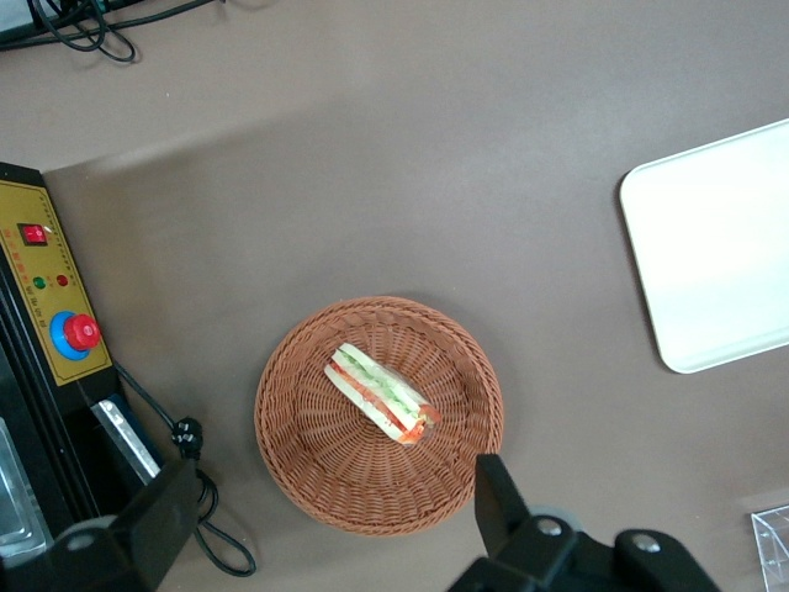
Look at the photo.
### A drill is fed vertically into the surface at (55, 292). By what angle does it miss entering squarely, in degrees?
85

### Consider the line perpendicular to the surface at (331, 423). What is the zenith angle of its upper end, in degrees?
4

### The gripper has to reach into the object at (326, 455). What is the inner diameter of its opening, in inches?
10.6

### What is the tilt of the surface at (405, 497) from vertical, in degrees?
43

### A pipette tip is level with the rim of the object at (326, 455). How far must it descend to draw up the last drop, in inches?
1.9

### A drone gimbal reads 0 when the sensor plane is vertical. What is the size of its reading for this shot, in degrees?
85

